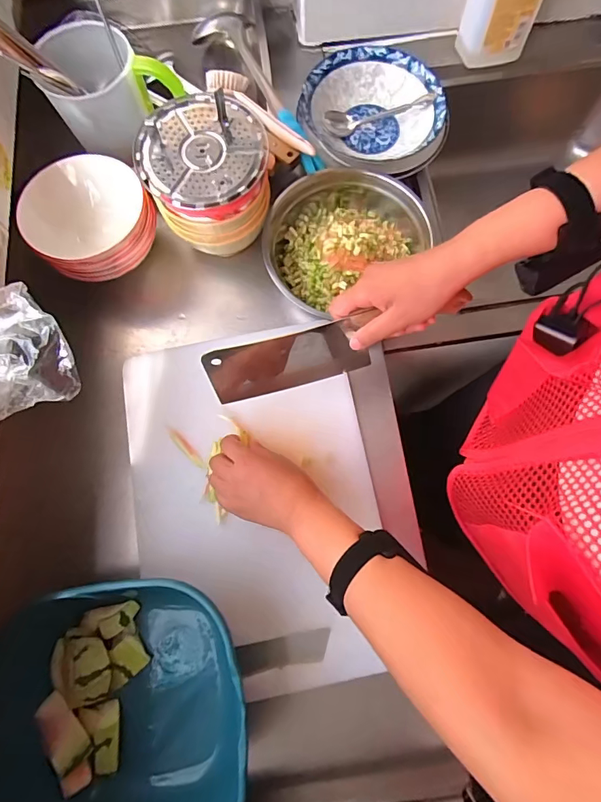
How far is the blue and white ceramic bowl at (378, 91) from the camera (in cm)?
62.3
